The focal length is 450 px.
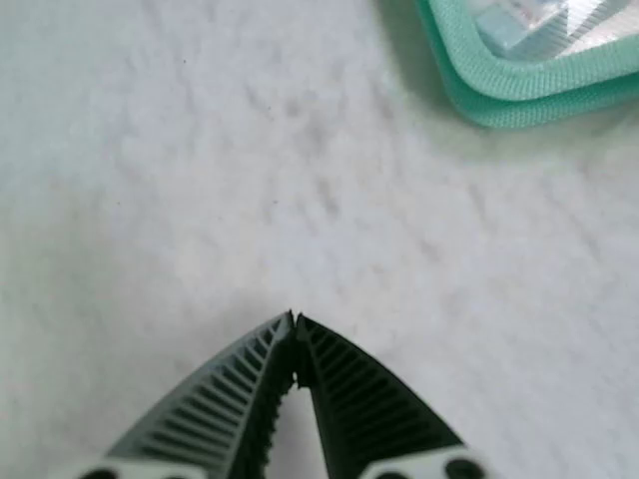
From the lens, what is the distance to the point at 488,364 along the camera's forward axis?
14.7cm

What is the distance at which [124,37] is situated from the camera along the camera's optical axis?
190 millimetres

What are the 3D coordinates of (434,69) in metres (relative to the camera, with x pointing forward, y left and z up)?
(0.167, -0.042, 0.064)

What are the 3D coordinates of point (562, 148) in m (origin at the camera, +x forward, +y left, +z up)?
(0.153, -0.081, 0.032)

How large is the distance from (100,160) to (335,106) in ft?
0.319

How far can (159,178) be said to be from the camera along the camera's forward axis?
0.177 metres

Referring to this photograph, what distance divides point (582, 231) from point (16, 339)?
20.7 cm

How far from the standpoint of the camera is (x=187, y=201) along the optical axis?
0.173 metres

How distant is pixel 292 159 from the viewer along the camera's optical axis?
0.169 m

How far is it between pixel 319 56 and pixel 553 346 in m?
0.132

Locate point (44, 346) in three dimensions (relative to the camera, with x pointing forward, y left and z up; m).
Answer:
(0.174, 0.106, -0.039)

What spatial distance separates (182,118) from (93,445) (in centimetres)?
12.7

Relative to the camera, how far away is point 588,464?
0.136 m

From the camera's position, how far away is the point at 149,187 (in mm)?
177

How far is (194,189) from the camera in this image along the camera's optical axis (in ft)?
0.570

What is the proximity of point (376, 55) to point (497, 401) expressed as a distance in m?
0.129

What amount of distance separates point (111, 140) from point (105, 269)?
2.08 inches

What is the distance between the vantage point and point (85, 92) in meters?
0.189
